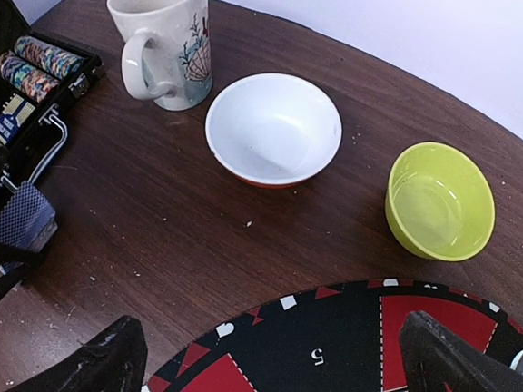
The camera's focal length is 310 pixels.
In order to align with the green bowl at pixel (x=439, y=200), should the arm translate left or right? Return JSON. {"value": "right"}
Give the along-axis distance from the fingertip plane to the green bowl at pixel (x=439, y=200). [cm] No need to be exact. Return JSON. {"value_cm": 18}
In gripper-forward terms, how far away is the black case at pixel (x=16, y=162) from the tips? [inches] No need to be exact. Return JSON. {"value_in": 8}
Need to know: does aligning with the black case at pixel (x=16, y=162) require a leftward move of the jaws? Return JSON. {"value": true}
